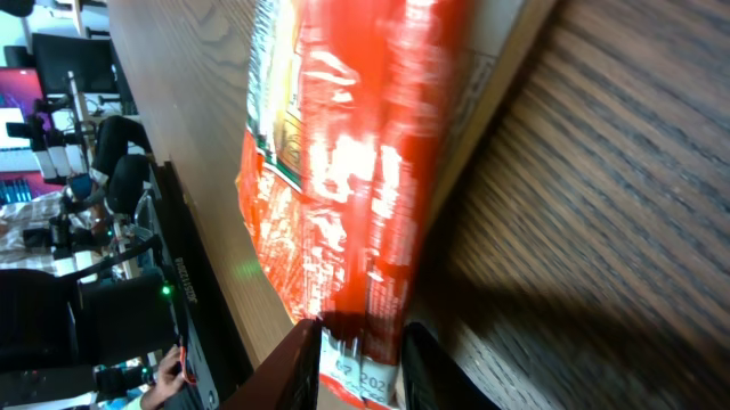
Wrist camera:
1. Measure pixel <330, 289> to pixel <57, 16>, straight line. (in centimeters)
460.7
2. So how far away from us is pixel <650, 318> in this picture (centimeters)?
6.6
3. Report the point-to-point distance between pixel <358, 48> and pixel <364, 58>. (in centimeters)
0.2
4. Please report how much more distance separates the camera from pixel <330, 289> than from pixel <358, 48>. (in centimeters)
2.4
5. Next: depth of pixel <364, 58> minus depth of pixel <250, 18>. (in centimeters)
-10.6
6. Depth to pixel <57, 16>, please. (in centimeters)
334.6
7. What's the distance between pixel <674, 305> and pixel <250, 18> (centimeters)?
18.8
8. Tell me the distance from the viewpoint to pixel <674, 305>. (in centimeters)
6.2
